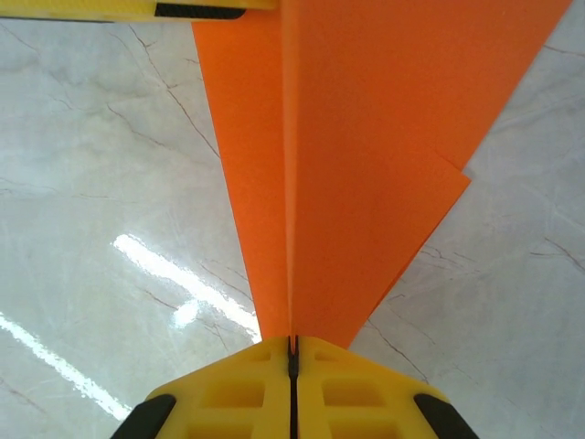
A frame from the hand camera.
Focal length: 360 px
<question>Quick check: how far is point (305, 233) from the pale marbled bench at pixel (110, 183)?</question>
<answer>They're about 6.6 centimeters apart.</answer>
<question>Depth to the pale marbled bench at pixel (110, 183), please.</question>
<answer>Around 11.6 centimeters.</answer>
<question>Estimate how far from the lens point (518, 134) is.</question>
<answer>It's 9.3 centimeters away.</answer>
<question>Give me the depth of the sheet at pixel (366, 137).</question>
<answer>Somewhere near 10.1 centimeters.</answer>
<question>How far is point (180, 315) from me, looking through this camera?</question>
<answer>11.6 centimeters or so.</answer>
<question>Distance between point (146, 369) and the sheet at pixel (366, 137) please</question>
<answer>Around 10.3 centimeters.</answer>
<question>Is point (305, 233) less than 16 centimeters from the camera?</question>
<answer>yes</answer>
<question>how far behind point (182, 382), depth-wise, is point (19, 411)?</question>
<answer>Close to 6.4 centimeters.</answer>
